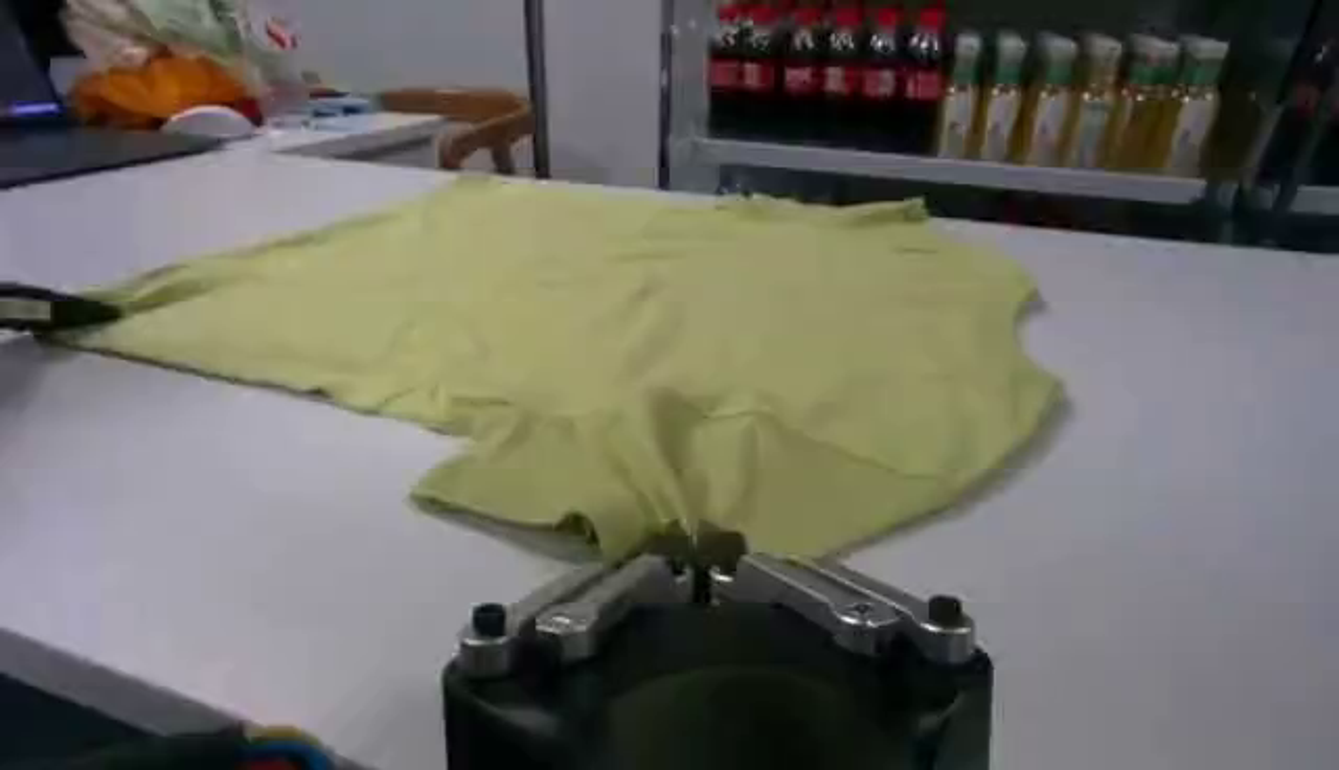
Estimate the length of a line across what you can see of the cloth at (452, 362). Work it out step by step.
Real size ≈ 49.1 cm
Opposite edges: (74, 343), (1058, 394)
Size in pixels = √((1058 - 74)² + (394 - 343)²) = 985 px
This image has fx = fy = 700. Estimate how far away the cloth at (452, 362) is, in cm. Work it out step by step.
Depth = focal length × real size / size in pixels = 700 × 49.1 / 985 = 34.9 cm
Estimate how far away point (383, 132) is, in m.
1.033
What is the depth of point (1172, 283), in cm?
47.6
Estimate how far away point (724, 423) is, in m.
0.279
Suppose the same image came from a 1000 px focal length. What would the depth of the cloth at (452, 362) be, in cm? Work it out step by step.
Depth = focal length × real size / size in pixels = 1000 × 49.1 / 985 = 49.8 cm
